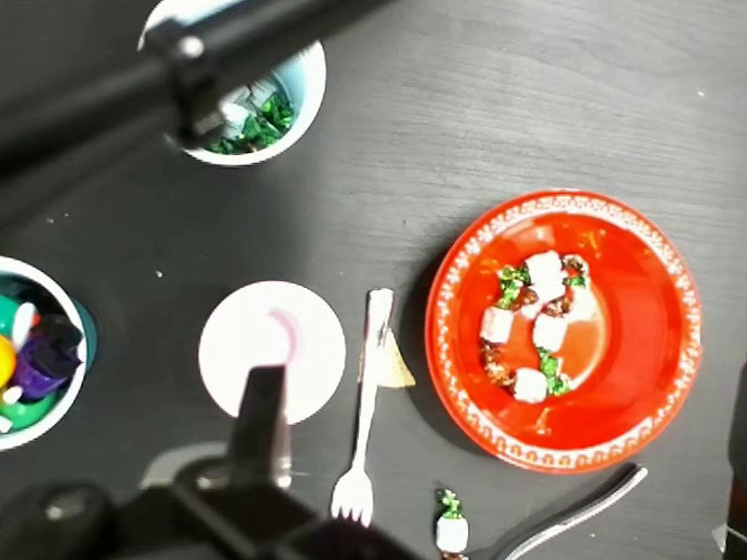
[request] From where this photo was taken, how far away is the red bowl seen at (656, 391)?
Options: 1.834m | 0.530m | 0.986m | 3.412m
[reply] 0.530m
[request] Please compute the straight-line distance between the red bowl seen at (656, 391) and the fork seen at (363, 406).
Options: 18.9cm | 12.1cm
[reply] 18.9cm
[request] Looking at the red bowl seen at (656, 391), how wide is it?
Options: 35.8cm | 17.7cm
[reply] 17.7cm
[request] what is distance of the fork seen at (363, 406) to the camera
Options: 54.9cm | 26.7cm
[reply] 54.9cm
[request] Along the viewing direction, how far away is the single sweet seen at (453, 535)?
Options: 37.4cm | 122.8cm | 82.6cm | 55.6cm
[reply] 55.6cm
